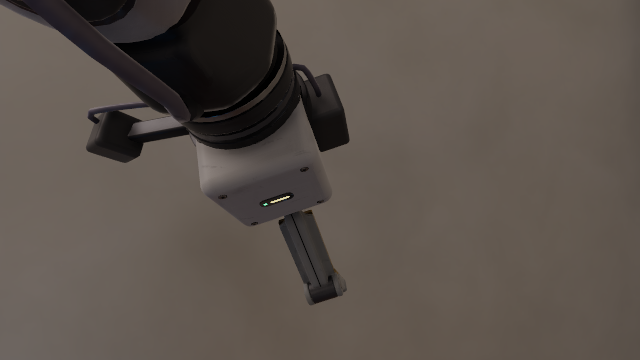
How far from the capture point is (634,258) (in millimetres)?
600

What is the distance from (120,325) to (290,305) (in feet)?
0.713

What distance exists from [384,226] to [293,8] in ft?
1.143

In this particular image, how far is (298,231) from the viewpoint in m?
0.206

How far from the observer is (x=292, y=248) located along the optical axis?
8.56 inches

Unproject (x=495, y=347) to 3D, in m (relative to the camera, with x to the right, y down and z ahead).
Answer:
(0.293, 0.280, 0.528)

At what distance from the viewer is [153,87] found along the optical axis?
0.296 ft

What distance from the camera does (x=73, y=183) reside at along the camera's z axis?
39.2 centimetres

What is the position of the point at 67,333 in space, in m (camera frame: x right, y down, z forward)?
(-0.310, 0.189, 0.389)

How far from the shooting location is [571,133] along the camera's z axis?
0.569 meters

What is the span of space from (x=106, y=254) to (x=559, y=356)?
74.3 centimetres

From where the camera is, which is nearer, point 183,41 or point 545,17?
point 183,41

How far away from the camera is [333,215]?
46.7 cm

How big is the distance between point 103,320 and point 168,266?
0.098m

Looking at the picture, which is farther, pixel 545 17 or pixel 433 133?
pixel 545 17

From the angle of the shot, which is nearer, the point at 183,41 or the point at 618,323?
the point at 183,41

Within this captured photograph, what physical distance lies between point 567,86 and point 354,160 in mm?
426

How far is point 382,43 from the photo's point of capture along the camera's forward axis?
1.599 ft

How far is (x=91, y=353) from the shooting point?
39.4cm

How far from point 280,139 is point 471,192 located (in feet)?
1.504

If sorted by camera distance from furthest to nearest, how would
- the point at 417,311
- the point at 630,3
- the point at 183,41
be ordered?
1. the point at 630,3
2. the point at 417,311
3. the point at 183,41

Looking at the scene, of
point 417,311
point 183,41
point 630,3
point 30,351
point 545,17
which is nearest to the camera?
point 183,41

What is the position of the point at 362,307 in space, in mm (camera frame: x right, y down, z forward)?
(64, 192, 476)
